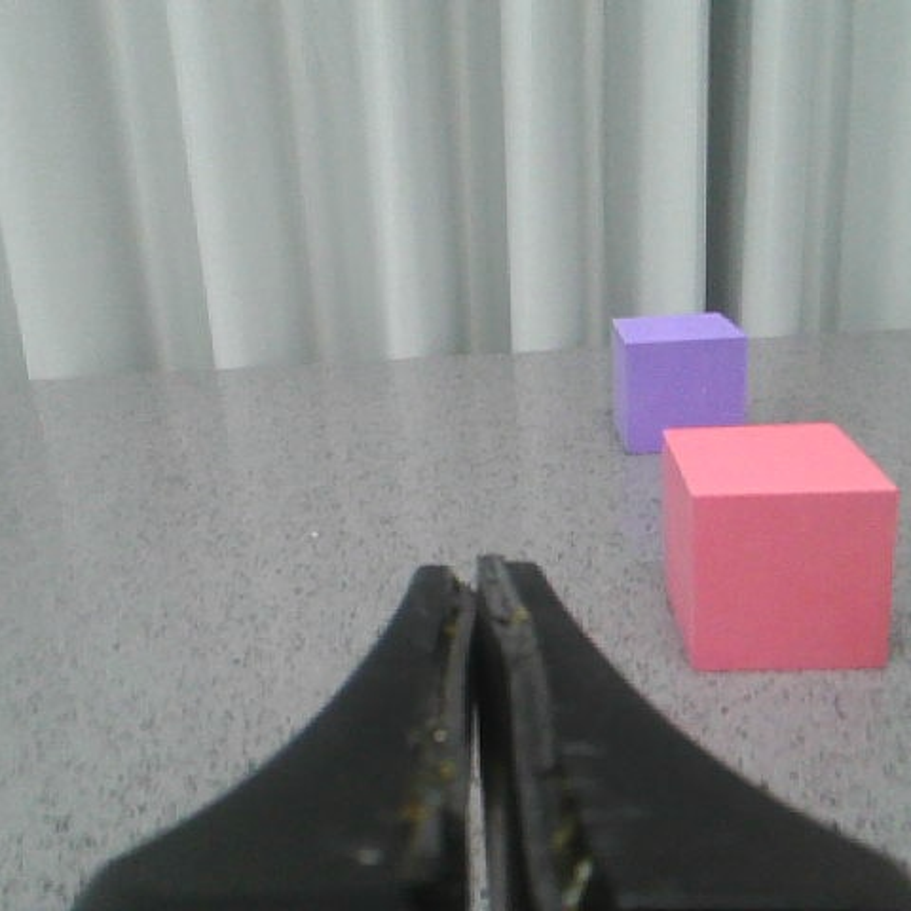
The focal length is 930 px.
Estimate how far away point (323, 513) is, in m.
0.44
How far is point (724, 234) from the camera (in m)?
0.72
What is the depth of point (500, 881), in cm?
9.4
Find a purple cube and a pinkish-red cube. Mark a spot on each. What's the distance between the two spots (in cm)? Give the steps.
Purple cube: at (680, 365), depth ≈ 47.2 cm
Pinkish-red cube: at (780, 511), depth ≈ 27.8 cm
Difference in the image plane ≈ 5.5 cm
Depth difference = 47.2 − 27.8 = 19.4 cm
Total distance = √(difference in the image plane² + depth difference²) = √(5.5² + 19.4²) = 20.2 cm
